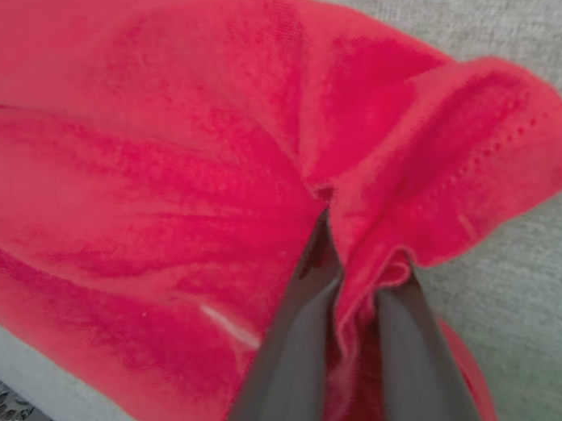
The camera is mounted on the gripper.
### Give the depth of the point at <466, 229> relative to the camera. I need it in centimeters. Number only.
7.9

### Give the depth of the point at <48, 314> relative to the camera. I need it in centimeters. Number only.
16.1

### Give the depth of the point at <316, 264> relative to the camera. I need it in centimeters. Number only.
8.4

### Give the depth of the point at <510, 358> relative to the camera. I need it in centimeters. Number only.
8.2

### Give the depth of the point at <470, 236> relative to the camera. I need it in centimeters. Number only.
8.0

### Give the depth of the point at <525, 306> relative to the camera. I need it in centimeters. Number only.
7.8

